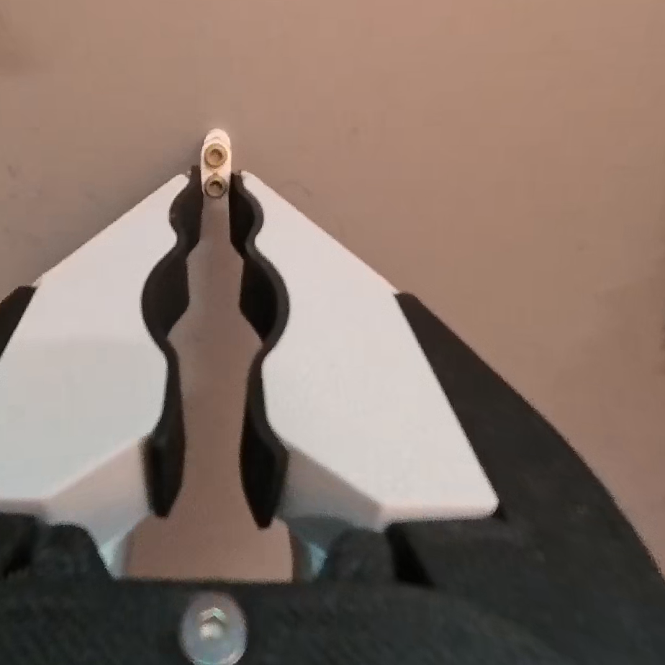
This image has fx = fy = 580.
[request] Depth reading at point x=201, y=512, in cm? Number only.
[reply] 23.4
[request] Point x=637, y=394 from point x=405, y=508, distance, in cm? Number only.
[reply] 19.1
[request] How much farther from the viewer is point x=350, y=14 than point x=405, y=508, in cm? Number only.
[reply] 7.7
